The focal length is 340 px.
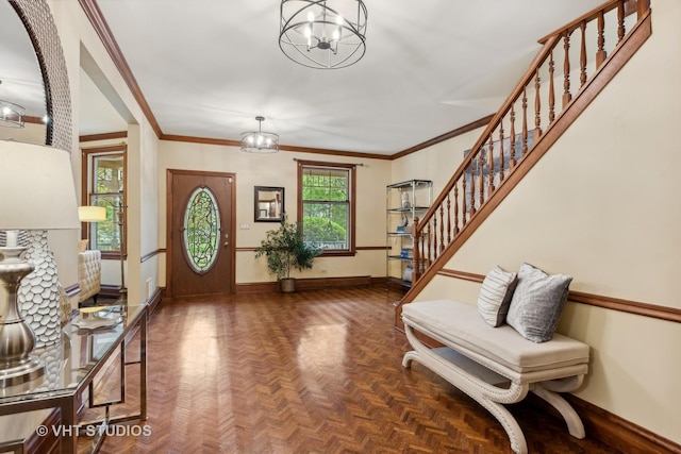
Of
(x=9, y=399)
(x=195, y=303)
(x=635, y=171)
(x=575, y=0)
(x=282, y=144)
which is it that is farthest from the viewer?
(x=282, y=144)

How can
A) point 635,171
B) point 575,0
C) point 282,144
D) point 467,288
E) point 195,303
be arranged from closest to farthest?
point 635,171, point 575,0, point 467,288, point 195,303, point 282,144

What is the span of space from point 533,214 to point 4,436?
3.11 meters

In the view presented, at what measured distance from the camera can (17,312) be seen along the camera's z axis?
1.22m

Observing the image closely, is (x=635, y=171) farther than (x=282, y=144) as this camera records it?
No

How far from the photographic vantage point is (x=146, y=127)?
4.47 m

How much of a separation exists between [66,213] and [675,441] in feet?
9.46

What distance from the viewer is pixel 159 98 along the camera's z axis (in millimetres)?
4059

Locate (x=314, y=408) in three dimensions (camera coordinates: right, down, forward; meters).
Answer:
(-0.17, 1.21, 2.27)

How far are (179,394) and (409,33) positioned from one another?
126 inches

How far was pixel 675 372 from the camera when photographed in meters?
1.70

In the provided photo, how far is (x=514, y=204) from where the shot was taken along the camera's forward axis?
2648mm

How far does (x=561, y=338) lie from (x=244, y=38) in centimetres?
317

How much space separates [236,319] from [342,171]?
3.70 m

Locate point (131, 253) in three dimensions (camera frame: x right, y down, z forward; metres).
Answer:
(-2.49, 0.32, 4.05)

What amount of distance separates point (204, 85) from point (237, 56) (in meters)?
0.82

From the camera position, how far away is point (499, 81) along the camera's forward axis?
3.58 meters

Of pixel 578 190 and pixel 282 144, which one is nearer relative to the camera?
pixel 578 190

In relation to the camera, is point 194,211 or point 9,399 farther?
point 194,211

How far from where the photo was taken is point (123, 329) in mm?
1674

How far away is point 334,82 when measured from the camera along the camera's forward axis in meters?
3.62

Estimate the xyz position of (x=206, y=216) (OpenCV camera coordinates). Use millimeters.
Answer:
(-2321, -185, 5930)

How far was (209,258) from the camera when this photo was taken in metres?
5.92
